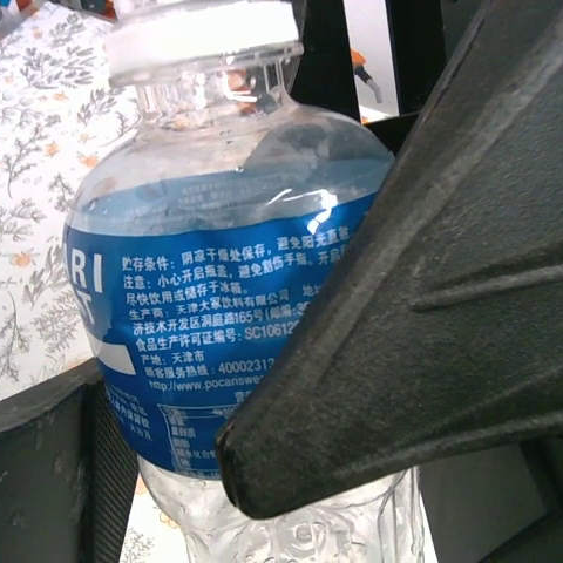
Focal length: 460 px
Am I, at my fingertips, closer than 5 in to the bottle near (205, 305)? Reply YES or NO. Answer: YES
